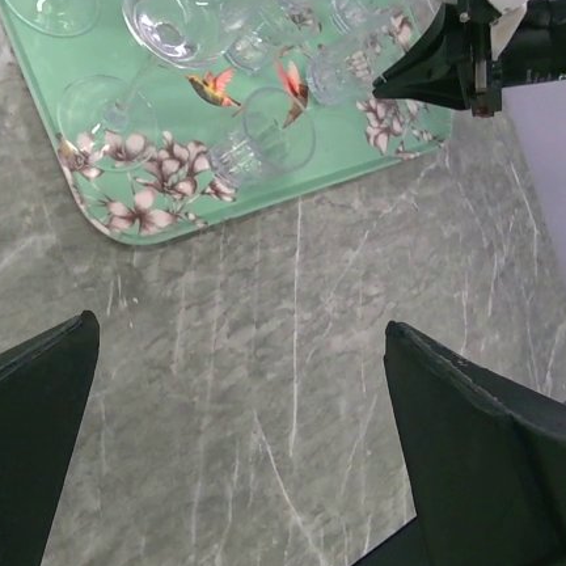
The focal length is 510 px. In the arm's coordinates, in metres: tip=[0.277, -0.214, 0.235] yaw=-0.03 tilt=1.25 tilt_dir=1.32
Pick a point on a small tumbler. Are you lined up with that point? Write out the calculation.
Small tumbler: pixel (257, 148)
Spot straight below the gripper: (62, 379)
Offset right in the picture ≈ 0.132 m
Offset up in the picture ≈ 0.202 m
Picture right, in the arm's axes = (cos(yaw), sin(yaw)) = (cos(-0.03), sin(-0.03)) = (1.000, -0.030)
Picture up, in the arm's axes = (-sin(yaw), cos(yaw)) = (0.030, 1.000)
Move = offset right * picture right + offset up * picture up = 0.132 * (1.000, -0.030) + 0.202 * (0.030, 1.000) = (0.138, 0.198) m
Target = tip + move = (0.277, -0.214) + (0.138, 0.198) = (0.415, -0.016) m
Distance to move = sqrt(0.138^2 + 0.198^2) = 0.241 m
Lined up (within 0.02 m)? 0.241 >= 0.02, so no
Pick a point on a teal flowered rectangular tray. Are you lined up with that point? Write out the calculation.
Teal flowered rectangular tray: pixel (161, 201)
Spot straight below the gripper: (62, 379)
Offset right in the picture ≈ 0.053 m
Offset up in the picture ≈ 0.135 m
Picture right, in the arm's axes = (cos(yaw), sin(yaw)) = (cos(-0.03), sin(-0.03)) = (1.000, -0.030)
Picture up, in the arm's axes = (-sin(yaw), cos(yaw)) = (0.030, 1.000)
Move = offset right * picture right + offset up * picture up = 0.053 * (1.000, -0.030) + 0.135 * (0.030, 1.000) = (0.057, 0.133) m
Target = tip + move = (0.277, -0.214) + (0.057, 0.133) = (0.334, -0.081) m
Distance to move = sqrt(0.057^2 + 0.133^2) = 0.145 m
Lined up (within 0.02 m)? 0.145 >= 0.02, so no
